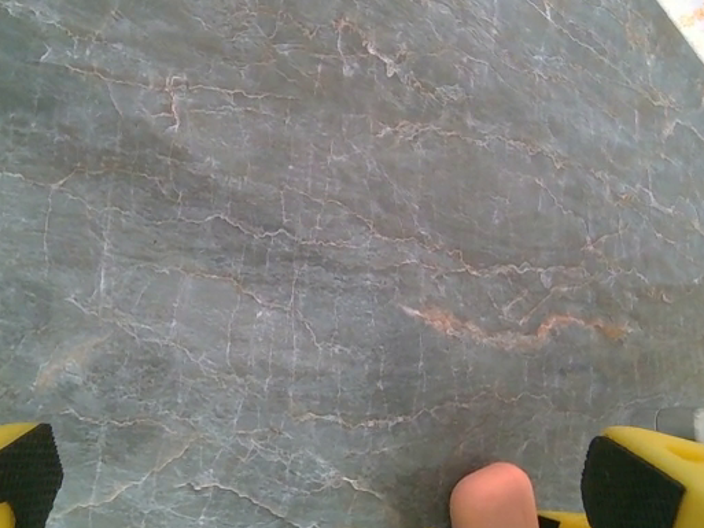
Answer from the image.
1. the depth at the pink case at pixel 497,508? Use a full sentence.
In camera coordinates, the pink case at pixel 497,508 has a depth of 9.6 inches.
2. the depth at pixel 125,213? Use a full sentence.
In camera coordinates, pixel 125,213 has a depth of 7.4 inches.
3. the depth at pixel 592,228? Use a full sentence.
In camera coordinates, pixel 592,228 has a depth of 13.3 inches.
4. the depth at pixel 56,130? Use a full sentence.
In camera coordinates, pixel 56,130 has a depth of 6.9 inches.
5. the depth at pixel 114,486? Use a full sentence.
In camera coordinates, pixel 114,486 has a depth of 7.0 inches.
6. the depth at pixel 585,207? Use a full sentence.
In camera coordinates, pixel 585,207 has a depth of 13.2 inches.
